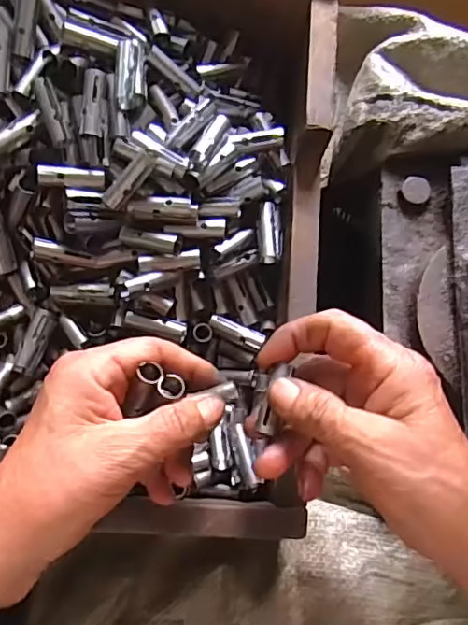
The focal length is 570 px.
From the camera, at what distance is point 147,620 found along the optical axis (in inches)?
13.29

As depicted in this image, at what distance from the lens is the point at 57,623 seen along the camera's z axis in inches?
13.28

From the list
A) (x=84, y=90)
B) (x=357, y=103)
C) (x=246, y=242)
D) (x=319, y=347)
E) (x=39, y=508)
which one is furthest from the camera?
(x=357, y=103)

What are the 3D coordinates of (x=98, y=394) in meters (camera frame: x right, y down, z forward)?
(-0.060, 0.037, 0.255)

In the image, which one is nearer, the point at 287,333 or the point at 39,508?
the point at 39,508

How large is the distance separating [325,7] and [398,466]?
276mm

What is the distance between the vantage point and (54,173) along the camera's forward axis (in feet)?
1.075

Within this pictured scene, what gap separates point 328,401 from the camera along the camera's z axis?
26.1cm

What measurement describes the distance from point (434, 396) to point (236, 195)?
17.4 cm

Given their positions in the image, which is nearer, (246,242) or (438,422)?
(438,422)

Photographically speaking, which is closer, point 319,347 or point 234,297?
point 319,347

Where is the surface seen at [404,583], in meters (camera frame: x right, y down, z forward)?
(0.104, 0.165, 0.343)

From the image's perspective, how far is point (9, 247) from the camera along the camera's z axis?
1.128 feet

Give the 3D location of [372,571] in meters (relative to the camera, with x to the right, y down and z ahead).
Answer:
(0.084, 0.157, 0.342)

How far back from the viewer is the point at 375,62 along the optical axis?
395 mm

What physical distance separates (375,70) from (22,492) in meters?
0.339

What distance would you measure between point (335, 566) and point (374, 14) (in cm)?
37.4

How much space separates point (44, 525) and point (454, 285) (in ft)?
0.866

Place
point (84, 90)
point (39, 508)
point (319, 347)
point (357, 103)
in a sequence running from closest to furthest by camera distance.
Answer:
point (39, 508) → point (319, 347) → point (84, 90) → point (357, 103)

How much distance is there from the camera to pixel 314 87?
0.341 meters

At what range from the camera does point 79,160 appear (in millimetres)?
341

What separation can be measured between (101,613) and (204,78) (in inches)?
13.12

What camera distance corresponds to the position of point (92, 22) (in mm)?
337
